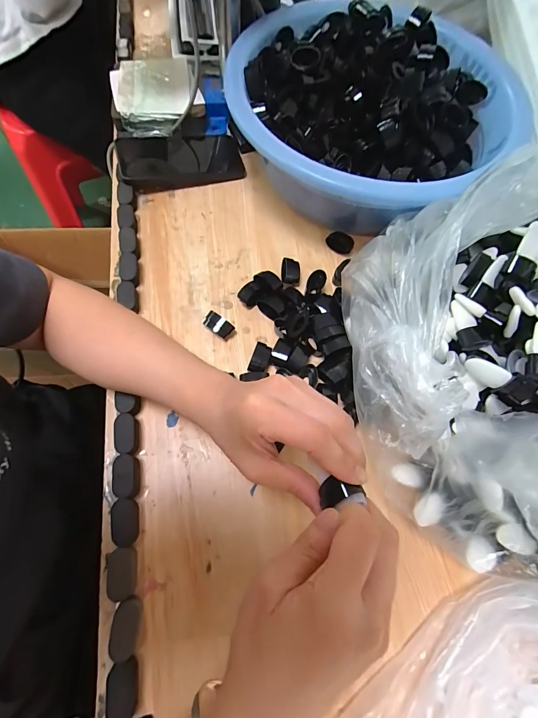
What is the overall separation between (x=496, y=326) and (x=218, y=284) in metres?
0.295

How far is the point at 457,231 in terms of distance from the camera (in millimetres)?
257

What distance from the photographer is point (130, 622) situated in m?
0.253

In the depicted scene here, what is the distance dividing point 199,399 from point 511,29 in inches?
24.85

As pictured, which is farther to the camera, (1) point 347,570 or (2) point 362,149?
(2) point 362,149

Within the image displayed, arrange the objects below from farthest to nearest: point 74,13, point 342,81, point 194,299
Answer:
1. point 74,13
2. point 342,81
3. point 194,299

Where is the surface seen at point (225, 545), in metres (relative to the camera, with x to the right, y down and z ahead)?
(-0.039, 0.163, 0.291)

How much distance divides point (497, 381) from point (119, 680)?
1.240 ft

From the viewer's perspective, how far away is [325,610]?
156 millimetres

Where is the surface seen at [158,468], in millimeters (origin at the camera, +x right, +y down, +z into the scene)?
(-104, 103, 313)

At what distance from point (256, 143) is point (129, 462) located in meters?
0.327

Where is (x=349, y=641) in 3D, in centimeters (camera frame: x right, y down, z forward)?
(3.7, 13.1, 15.4)

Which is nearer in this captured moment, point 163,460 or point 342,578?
point 342,578

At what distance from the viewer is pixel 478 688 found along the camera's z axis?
0.252 meters

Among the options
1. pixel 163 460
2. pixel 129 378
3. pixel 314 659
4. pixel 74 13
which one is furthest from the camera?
pixel 74 13

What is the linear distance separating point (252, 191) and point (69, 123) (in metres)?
0.544

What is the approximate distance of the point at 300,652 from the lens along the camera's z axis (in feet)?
0.504

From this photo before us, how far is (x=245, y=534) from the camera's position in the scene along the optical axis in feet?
0.965

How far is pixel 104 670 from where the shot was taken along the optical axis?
25.1 cm

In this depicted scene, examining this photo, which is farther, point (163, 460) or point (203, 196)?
point (203, 196)

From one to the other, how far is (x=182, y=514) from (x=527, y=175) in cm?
43.1

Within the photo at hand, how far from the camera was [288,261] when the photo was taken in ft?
1.321

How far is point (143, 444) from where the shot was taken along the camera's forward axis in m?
0.320
